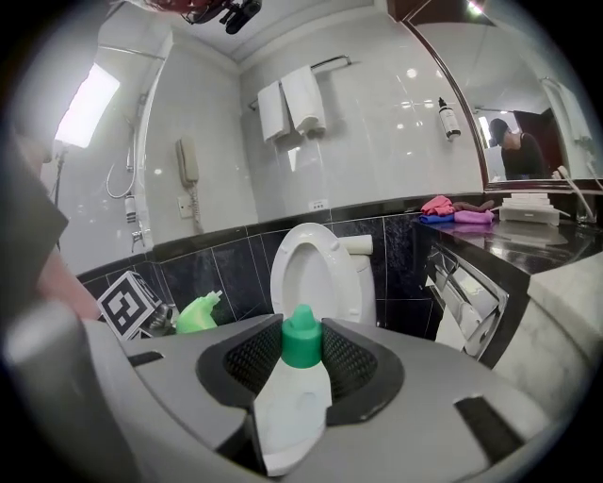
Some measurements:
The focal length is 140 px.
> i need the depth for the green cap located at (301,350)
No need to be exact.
Approximately 9 cm
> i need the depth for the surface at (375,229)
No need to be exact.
Approximately 58 cm
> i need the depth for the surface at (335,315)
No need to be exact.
Approximately 40 cm
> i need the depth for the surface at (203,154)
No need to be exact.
Approximately 54 cm
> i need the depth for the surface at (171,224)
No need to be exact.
Approximately 43 cm
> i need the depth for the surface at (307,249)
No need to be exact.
Approximately 50 cm
